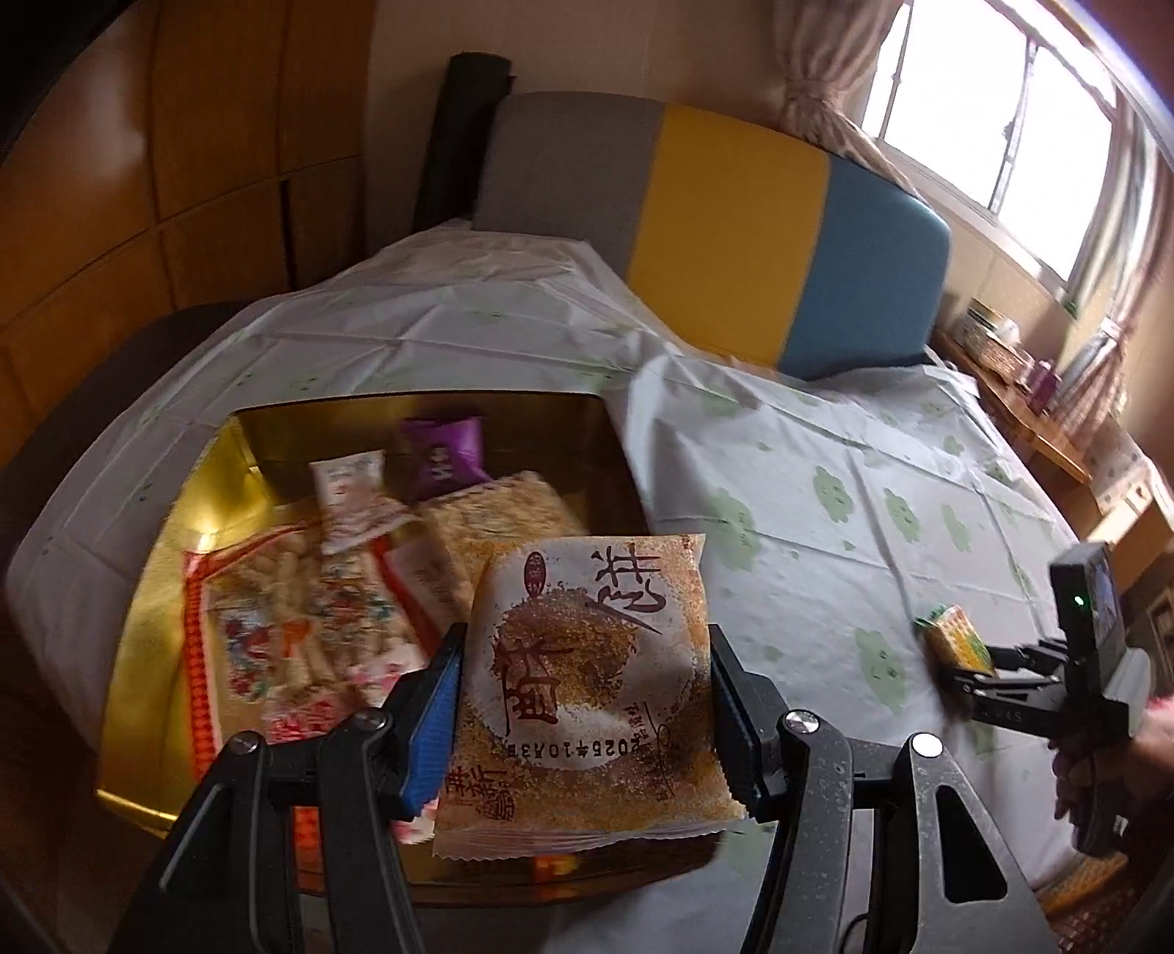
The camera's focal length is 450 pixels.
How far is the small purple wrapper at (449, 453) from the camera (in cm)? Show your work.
True span ≈ 4.0 cm
Edges: (419, 459), (481, 448)
Span in pixels = √((481 − 419)² + (459 − 448)²) = 63 px
Distance from the camera = focal length × true span / span in pixels = 450 × 4.0 / 63 = 28.6 cm
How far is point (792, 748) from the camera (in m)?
0.067
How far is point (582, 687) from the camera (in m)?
0.094
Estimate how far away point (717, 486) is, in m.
0.326
